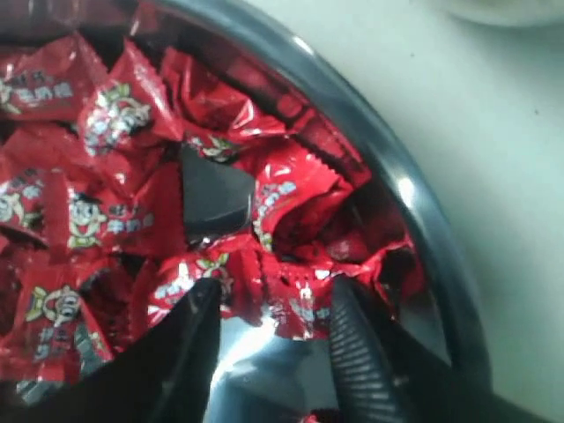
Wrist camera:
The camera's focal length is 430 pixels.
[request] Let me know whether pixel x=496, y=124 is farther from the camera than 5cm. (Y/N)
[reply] Y
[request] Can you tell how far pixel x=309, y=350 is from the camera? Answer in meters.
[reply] Around 0.139m
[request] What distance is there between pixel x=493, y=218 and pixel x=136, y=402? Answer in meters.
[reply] Around 0.106m
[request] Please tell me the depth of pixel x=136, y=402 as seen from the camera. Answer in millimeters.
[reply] Around 62mm
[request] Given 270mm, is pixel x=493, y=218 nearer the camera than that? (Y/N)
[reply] Y
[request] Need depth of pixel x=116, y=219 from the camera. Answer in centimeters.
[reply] Around 12.8cm
